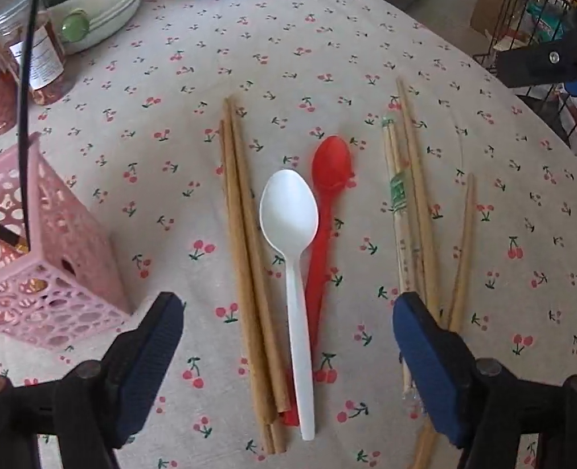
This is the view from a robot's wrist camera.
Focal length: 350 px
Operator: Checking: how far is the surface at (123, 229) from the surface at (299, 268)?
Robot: 12.5 cm.
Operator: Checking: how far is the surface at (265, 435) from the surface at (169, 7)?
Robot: 45.1 cm.
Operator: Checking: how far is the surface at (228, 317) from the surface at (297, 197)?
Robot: 8.5 cm.
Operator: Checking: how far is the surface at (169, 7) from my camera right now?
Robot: 35.2 cm.
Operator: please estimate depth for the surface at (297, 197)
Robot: 21.9 cm.
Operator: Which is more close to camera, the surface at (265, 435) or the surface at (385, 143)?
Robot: The surface at (265, 435).
